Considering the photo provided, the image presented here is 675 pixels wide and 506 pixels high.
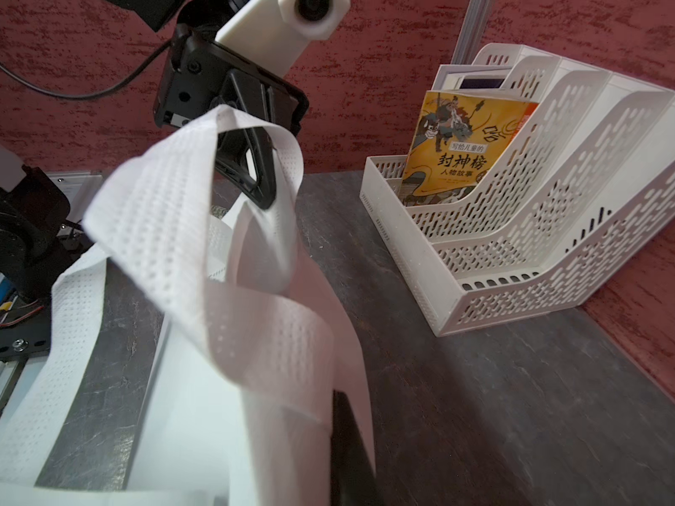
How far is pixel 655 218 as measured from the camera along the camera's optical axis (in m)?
0.343

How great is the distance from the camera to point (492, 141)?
0.432 meters

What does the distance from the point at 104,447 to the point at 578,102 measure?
26.99 inches

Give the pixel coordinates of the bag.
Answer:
(195, 395)

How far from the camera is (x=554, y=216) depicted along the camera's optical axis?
42.8cm

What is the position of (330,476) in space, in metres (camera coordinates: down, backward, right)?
(0.047, -0.065, -0.002)

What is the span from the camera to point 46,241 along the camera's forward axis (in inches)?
11.95

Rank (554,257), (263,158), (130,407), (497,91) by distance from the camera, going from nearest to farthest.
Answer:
(263,158) → (130,407) → (497,91) → (554,257)

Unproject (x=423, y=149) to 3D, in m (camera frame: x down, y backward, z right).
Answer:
(-0.147, -0.436, 0.129)

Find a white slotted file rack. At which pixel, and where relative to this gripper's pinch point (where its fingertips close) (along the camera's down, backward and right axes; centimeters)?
(539, 209), offset (-10.6, -31.3, 28.5)

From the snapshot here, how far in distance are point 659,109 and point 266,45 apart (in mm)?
452

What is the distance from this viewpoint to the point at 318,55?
56.6 centimetres

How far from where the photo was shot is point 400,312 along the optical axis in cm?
41.9

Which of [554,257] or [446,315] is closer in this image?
[446,315]

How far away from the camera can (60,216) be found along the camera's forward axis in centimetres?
32.2

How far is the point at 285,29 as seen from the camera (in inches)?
6.85

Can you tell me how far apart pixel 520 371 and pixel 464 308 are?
11.1 cm

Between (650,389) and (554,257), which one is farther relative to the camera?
(554,257)

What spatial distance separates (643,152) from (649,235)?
98 mm
